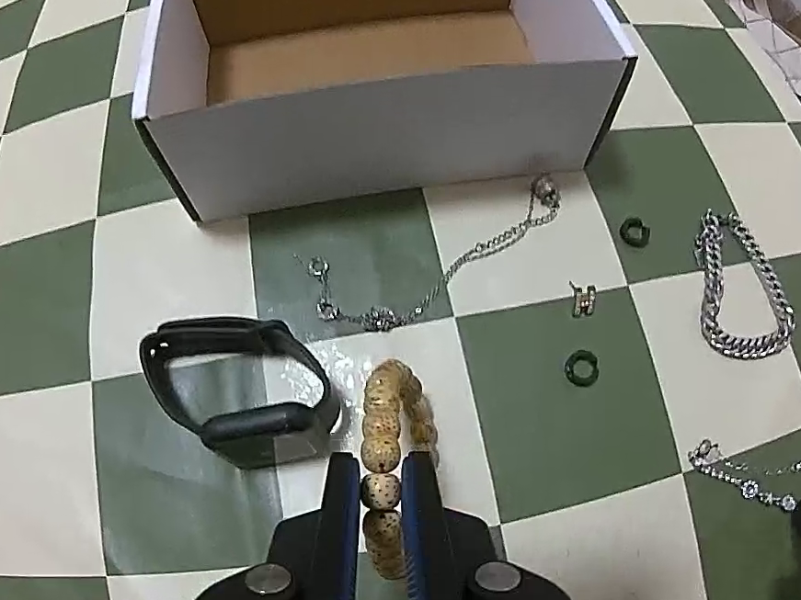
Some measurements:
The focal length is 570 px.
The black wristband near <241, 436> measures 66 mm across.
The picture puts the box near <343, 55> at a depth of 267 mm.
